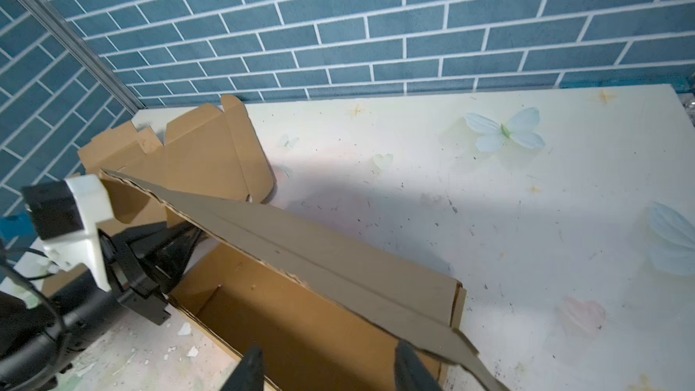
- Give the straight-line distance between the cardboard box seen at x=292, y=326 and the tool tip. Use cm. Roughly is fine.
- 25 cm
